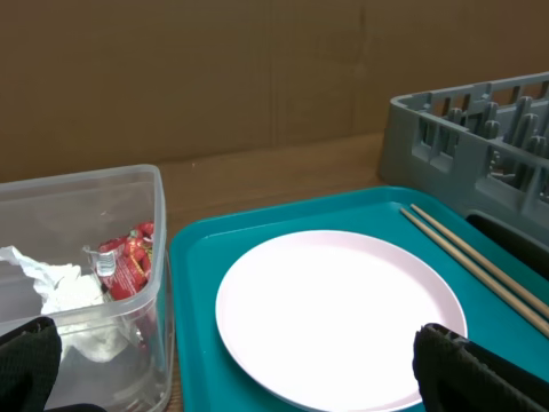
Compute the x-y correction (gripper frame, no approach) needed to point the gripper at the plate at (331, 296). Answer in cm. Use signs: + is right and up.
[7.8, -13.4]
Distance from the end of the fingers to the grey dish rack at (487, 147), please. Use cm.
35.5
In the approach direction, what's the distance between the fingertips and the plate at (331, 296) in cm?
17.8
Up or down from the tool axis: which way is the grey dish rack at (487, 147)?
down
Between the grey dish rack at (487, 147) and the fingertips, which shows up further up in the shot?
the grey dish rack at (487, 147)
